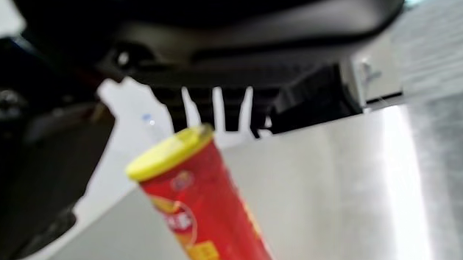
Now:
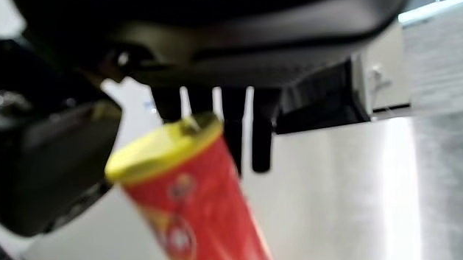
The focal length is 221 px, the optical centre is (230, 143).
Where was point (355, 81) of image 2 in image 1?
[344, 75]
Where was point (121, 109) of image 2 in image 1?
moved
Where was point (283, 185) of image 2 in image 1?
[279, 181]
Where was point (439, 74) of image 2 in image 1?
[428, 60]
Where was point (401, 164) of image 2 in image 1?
[384, 150]
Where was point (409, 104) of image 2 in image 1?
[401, 93]
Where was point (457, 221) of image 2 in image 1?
[433, 196]
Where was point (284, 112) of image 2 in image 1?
[279, 111]
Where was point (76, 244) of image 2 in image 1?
[89, 256]
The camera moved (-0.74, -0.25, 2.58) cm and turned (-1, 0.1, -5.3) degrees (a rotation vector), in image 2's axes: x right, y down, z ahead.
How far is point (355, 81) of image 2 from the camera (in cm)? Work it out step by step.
Same point in image 1: (344, 75)
Lens distortion: small
With the camera's turn undone = (344, 75) rotated by (1, -0.1, 5.3) degrees = (350, 82)
Disparity in x = 350 - 355 = -5 px, too small to triangulate
Estimated depth ~ 98.5 cm
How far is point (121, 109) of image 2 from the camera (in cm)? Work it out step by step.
Same point in image 1: it moved, so can't triangulate
Estimated depth ~ 8.0 cm
